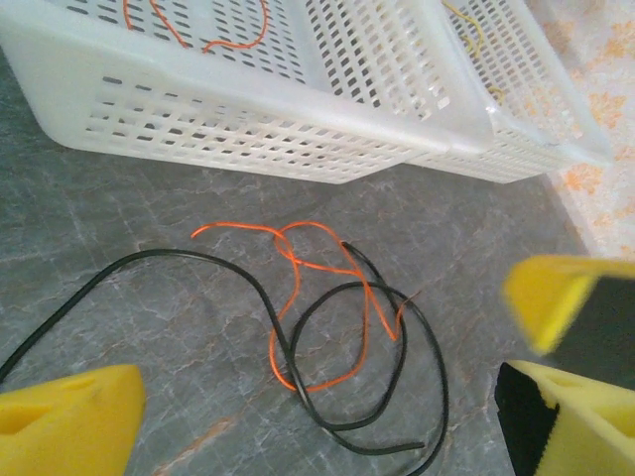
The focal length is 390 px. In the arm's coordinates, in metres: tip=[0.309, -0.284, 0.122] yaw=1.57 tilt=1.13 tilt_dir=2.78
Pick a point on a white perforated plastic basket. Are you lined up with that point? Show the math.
White perforated plastic basket: pixel (349, 118)
Where the gripper would land if lowered straight down: (173, 425)
Gap right in the picture ≈ 0.016 m
Gap up in the picture ≈ 0.102 m
Picture right, in the arm's axes = (cos(yaw), sin(yaw)) = (cos(1.57), sin(1.57)) = (0.001, 1.000)
Picture up, in the arm's axes = (-sin(yaw), cos(yaw)) = (-1.000, 0.001)
Move = gap right * picture right + gap up * picture up = 0.016 * (0.001, 1.000) + 0.102 * (-1.000, 0.001) = (-0.102, 0.016) m
New position = tip + move = (0.309, -0.284) + (-0.102, 0.016) = (0.207, -0.268) m
Length of the move = sqrt((-0.102)^2 + 0.016^2) = 0.103 m
Lined up (within 0.02 m)? 0.103 >= 0.02, so no
